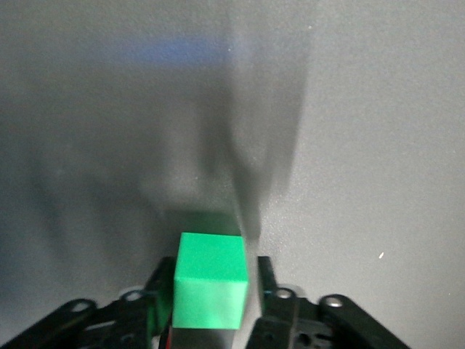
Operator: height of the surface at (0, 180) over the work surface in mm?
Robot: 0mm.
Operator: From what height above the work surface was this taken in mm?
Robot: 127mm.
